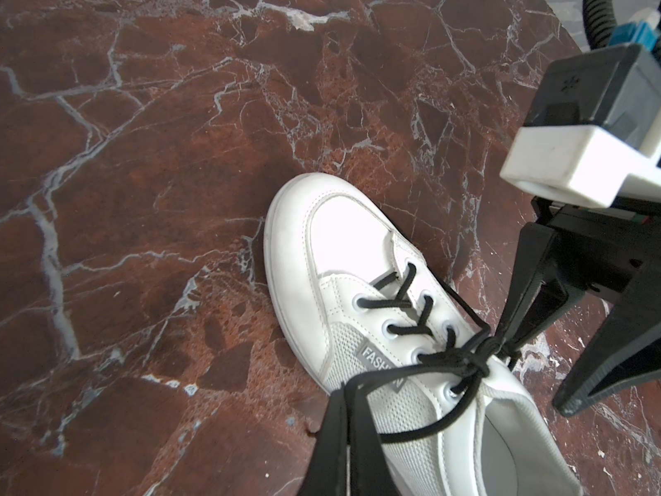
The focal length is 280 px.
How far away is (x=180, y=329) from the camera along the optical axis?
16.5cm

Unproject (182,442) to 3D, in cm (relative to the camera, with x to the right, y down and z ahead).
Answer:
(-7.7, 9.5, 15.3)

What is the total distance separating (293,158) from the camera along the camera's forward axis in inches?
8.38

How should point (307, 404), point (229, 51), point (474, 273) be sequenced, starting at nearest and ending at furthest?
point (307, 404) → point (229, 51) → point (474, 273)

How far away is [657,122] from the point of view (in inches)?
3.45

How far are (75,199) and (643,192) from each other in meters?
0.278

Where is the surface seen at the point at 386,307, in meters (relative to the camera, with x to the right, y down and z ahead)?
(0.030, 0.029, 0.144)

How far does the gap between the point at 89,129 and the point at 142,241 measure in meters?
0.071

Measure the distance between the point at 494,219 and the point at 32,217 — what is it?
1.109 feet

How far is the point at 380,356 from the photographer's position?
137mm

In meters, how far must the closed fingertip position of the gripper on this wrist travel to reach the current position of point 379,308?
0.058

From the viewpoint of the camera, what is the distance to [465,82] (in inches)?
11.93

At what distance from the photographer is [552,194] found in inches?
4.08

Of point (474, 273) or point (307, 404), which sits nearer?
point (307, 404)

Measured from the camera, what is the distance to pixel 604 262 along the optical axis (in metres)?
0.142

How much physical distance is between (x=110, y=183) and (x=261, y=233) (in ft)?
0.289

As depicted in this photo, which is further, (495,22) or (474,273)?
(495,22)

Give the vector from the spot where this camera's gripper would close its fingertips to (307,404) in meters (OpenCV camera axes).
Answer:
(-0.019, 0.041, 0.081)

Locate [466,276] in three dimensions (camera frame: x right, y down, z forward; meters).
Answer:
(0.121, 0.024, 0.238)

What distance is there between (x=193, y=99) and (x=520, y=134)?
0.201m

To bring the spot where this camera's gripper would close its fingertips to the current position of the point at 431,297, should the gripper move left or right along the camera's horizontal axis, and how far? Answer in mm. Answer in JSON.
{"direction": "right", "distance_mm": 51}

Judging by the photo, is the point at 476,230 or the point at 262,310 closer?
the point at 262,310

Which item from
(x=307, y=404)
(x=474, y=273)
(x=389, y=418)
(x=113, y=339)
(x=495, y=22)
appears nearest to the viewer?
(x=389, y=418)

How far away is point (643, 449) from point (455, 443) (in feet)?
1.016

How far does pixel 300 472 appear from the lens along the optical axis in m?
0.165

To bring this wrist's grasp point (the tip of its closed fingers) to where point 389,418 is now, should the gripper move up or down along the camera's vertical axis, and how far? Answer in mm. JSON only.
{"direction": "down", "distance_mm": 26}

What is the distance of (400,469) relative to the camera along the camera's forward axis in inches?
5.18
